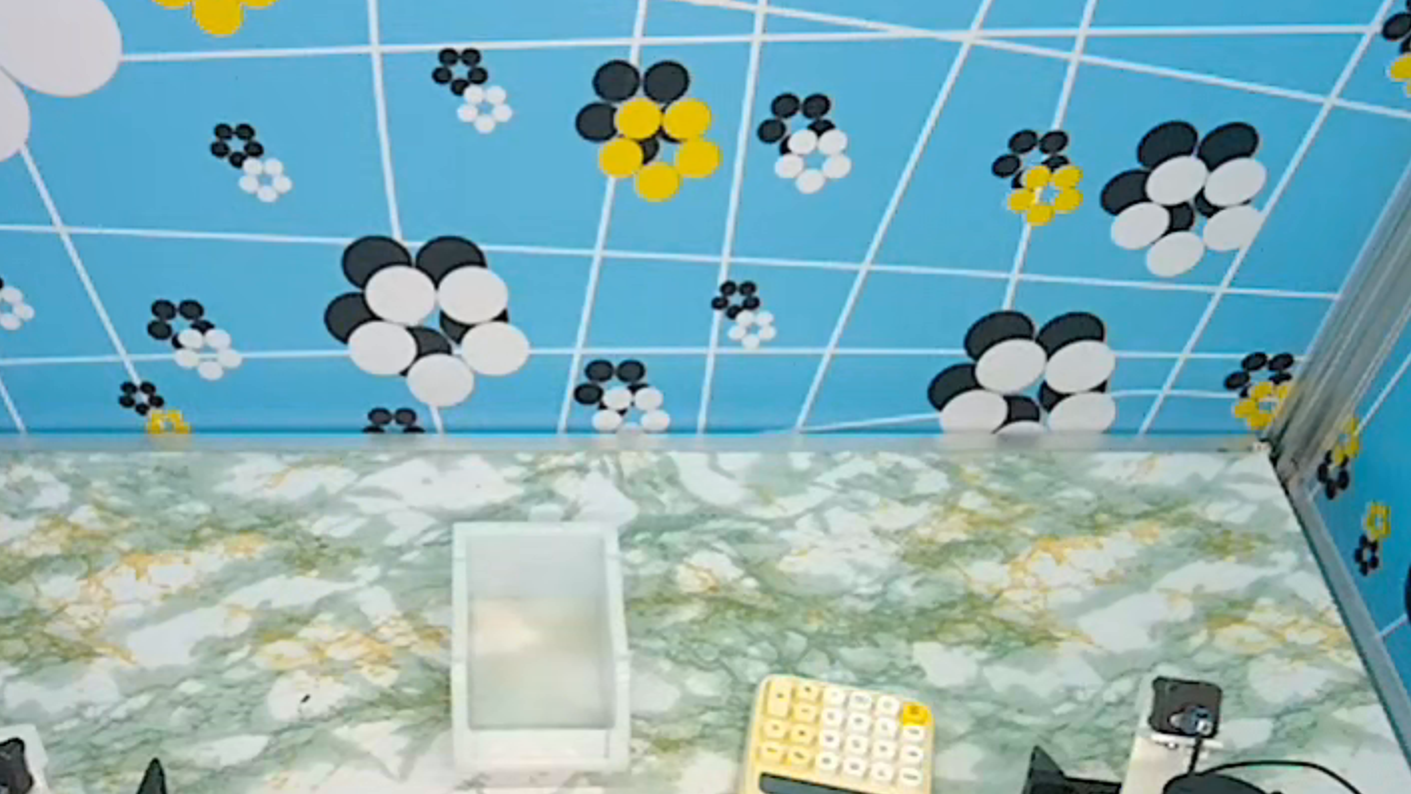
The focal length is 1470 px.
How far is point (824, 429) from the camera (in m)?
1.259
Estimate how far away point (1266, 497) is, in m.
1.191
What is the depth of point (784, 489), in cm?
120.0
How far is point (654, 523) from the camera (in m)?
1.174
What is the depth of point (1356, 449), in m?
1.191
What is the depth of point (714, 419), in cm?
127.2
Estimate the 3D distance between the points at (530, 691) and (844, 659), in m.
0.235
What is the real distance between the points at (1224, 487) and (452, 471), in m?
0.626
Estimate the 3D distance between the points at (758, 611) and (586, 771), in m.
0.199
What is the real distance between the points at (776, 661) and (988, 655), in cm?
15.8
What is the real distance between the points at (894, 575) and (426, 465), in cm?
38.7
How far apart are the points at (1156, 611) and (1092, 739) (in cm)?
14.2
